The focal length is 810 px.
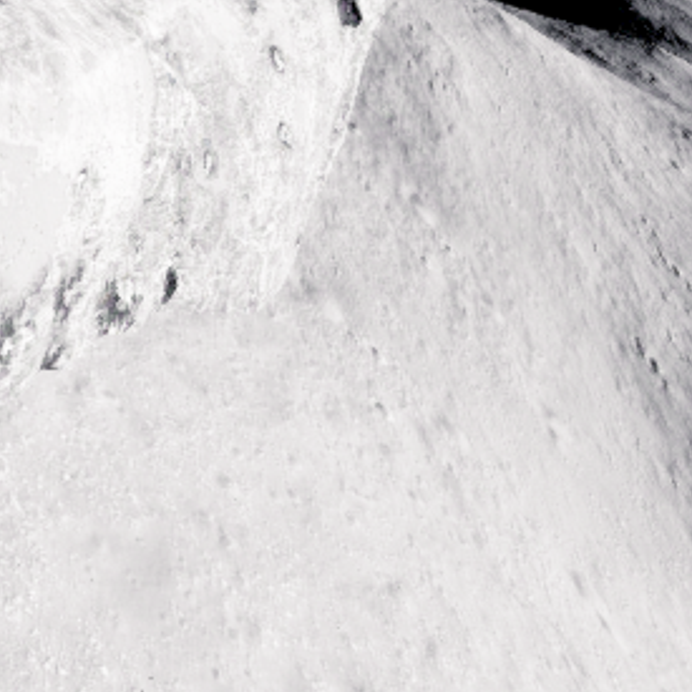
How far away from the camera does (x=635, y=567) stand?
2649 cm

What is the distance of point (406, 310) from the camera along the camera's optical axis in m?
25.7

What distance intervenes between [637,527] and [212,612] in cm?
2304

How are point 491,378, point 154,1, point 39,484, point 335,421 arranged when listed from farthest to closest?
point 491,378, point 335,421, point 154,1, point 39,484

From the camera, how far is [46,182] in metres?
7.55

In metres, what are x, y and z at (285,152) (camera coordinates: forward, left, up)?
(15.90, 1.26, 3.92)

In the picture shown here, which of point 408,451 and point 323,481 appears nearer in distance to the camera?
point 323,481

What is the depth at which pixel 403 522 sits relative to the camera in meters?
15.2

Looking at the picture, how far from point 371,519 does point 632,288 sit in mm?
32373

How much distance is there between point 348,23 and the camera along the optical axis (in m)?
18.3

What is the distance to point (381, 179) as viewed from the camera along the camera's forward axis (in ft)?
103

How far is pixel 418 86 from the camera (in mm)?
39595

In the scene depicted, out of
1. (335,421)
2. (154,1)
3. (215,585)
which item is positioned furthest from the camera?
(335,421)

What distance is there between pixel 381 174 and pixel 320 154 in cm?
1255

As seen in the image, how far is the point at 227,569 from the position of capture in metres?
9.61

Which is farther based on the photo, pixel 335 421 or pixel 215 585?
pixel 335 421

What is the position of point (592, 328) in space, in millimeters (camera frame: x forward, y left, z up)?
(37301, -10539, 927)

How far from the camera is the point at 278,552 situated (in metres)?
10.8

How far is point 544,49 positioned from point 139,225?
56.4 metres

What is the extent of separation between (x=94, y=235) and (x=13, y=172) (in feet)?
7.04

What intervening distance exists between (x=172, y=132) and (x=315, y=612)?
22.7ft

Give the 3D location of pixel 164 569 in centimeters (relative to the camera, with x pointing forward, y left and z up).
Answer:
(866, 198, -239)

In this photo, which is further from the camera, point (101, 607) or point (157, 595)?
point (157, 595)
